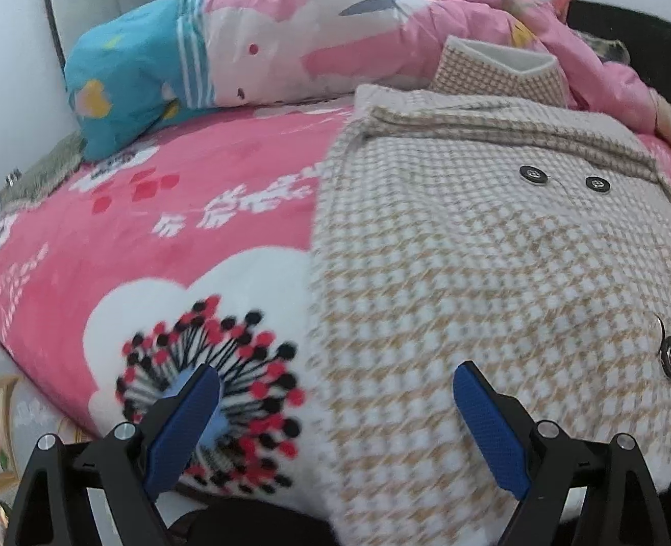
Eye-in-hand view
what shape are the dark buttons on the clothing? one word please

round

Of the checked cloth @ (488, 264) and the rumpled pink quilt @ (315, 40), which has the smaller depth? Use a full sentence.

Between the checked cloth @ (488, 264) and the rumpled pink quilt @ (315, 40), the one more in the foreground is the checked cloth.

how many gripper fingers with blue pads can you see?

there are two gripper fingers with blue pads.

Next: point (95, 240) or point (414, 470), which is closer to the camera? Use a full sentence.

Looking at point (95, 240) and point (414, 470), what sits nearer the lens is point (414, 470).

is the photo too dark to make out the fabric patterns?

no, it's bright enough to see the patterns clearly.

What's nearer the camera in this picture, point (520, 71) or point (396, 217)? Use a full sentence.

Between point (520, 71) and point (396, 217), the lens is nearest to point (396, 217).

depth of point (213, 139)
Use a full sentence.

The estimated depth of point (213, 139) from the camera is 0.445 metres.

